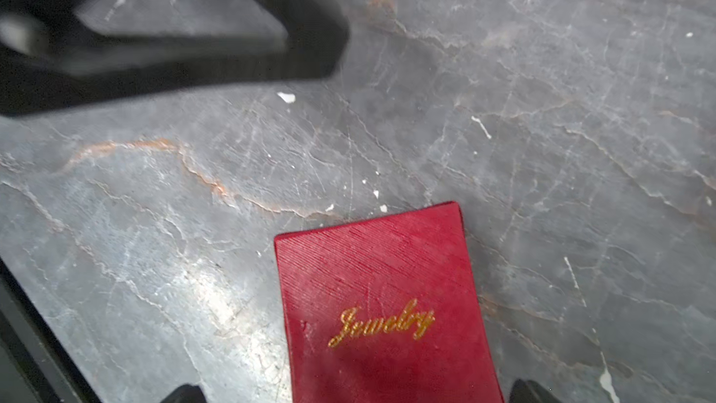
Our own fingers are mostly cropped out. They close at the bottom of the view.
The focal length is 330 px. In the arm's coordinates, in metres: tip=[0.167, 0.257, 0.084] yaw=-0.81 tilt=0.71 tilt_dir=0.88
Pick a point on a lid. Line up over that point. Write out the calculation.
Lid: pixel (369, 265)
Going straight down, the gripper lands at: (369, 370)
Error right in the picture: about 0.000 m
Error up in the picture: about 0.040 m
Picture right, in the arm's axes = (cos(yaw), sin(yaw)) = (cos(-0.81), sin(-0.81)) = (0.689, -0.724)
Picture up, in the arm's axes = (-sin(yaw), cos(yaw)) = (0.724, 0.689)
Move = error right * picture right + error up * picture up = 0.000 * (0.689, -0.724) + 0.040 * (0.724, 0.689) = (0.029, 0.028) m
Target = tip + move = (0.167, 0.257) + (0.029, 0.028) = (0.196, 0.285) m
Length of the move = sqrt(0.029^2 + 0.028^2) = 0.040 m
Already lined up (within 0.02 m)? 0.040 >= 0.02, so no
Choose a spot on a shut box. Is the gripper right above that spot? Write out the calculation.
Shut box: pixel (385, 326)
Going straight down, the gripper lands at: (369, 370)
Error right in the picture: about 0.007 m
Error up in the picture: about 0.016 m
Picture right, in the arm's axes = (cos(yaw), sin(yaw)) = (cos(-0.81), sin(-0.81)) = (0.689, -0.724)
Picture up, in the arm's axes = (-sin(yaw), cos(yaw)) = (0.724, 0.689)
Move = error right * picture right + error up * picture up = 0.007 * (0.689, -0.724) + 0.016 * (0.724, 0.689) = (0.016, 0.006) m
Target = tip + move = (0.167, 0.257) + (0.016, 0.006) = (0.183, 0.263) m
Length of the move = sqrt(0.016^2 + 0.006^2) = 0.017 m
Lined up (within 0.02 m)? 0.017 < 0.02, so yes
